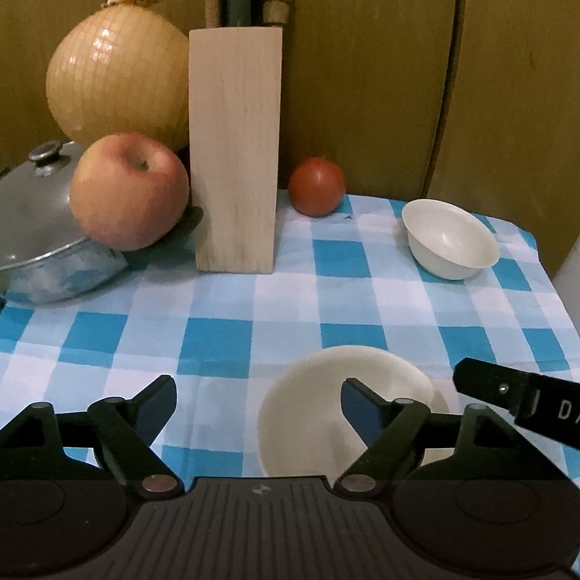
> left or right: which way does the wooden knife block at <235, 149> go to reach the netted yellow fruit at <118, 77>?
left
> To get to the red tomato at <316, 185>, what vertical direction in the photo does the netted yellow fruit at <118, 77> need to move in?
down
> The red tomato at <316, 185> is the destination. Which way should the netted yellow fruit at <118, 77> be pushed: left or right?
right
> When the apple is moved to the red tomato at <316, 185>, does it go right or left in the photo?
right
